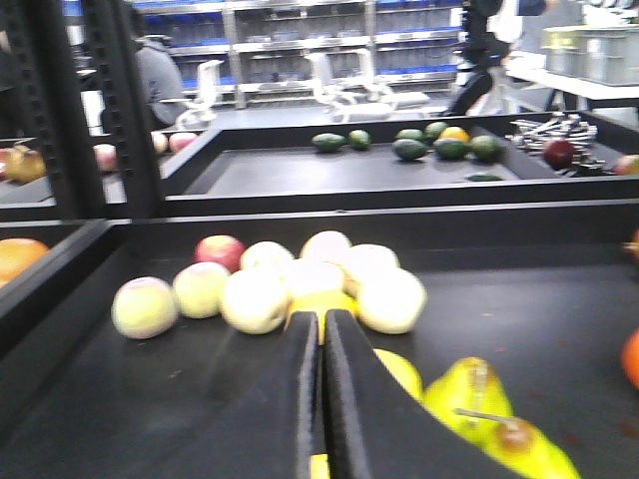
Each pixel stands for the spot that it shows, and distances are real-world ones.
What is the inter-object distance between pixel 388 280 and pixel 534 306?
211 millimetres

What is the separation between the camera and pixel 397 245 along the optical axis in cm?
84.5

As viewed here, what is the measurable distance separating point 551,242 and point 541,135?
71.0 cm

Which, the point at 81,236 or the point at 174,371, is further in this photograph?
the point at 81,236

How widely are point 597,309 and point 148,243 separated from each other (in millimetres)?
700

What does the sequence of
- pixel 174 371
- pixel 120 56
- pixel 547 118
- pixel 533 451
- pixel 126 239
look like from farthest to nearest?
pixel 547 118, pixel 126 239, pixel 120 56, pixel 174 371, pixel 533 451

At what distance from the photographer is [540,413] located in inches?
18.95

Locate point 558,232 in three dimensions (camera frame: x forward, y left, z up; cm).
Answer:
(82.1, -39.9, -1.2)

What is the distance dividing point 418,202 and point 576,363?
435 millimetres

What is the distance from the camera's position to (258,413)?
0.074m

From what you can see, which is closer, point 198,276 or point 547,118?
point 198,276

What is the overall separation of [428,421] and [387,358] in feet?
1.388

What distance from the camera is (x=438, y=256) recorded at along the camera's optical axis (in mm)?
817

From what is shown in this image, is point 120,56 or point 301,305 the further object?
point 120,56

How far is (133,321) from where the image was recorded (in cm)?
61.9

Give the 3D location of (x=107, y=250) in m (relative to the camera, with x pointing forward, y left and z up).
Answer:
(0.825, 0.348, -0.043)

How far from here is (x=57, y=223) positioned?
2.899ft

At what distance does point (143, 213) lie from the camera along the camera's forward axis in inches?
34.81

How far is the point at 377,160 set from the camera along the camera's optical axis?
1.406 metres

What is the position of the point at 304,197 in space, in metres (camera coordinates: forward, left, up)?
(0.932, 0.025, 0.052)

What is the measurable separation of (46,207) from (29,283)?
1.243 ft

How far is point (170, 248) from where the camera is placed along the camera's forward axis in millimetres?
870

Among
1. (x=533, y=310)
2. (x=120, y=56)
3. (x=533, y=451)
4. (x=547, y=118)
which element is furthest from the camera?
(x=547, y=118)
